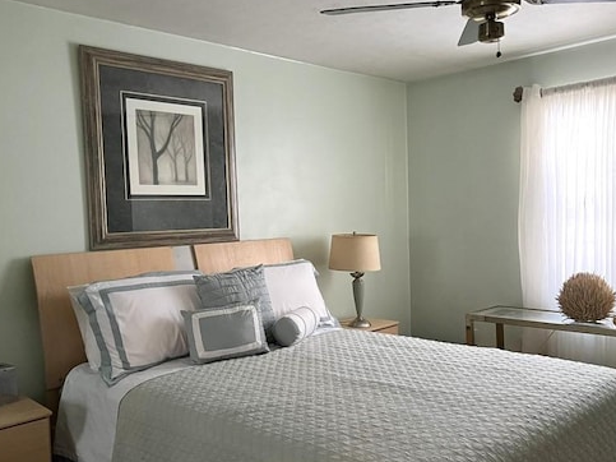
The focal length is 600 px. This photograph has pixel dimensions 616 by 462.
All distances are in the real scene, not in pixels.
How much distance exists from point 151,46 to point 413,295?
2894mm

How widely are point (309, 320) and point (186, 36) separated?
1.81m

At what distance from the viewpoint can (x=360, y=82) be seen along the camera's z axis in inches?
185

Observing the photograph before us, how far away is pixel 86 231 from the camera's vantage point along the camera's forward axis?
3.21 metres

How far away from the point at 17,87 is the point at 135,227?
902mm

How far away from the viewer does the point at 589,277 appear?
3.67 m

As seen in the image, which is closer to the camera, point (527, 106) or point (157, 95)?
point (157, 95)

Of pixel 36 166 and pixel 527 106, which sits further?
pixel 527 106

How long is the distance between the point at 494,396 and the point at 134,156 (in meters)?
2.29

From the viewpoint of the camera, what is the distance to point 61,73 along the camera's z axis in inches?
123

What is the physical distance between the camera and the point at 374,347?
9.81 feet

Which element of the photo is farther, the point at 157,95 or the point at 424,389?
the point at 157,95

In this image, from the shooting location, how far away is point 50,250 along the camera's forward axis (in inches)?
121

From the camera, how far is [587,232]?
3.96 meters

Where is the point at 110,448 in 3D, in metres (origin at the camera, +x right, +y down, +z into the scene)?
(-0.82, 0.91, 2.52)

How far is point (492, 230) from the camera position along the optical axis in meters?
4.54

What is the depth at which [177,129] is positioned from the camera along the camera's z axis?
3.57 m

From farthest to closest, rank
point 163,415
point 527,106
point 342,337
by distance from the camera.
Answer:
point 527,106 > point 342,337 > point 163,415

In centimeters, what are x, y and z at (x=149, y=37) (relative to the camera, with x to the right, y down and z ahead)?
(-89, -109, 345)

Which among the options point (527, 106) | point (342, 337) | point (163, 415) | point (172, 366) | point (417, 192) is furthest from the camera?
point (417, 192)

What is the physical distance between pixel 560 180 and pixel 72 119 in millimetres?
3095

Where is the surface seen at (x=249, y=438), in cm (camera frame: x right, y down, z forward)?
(-19, 68, 195)

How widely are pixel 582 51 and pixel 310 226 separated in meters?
2.19
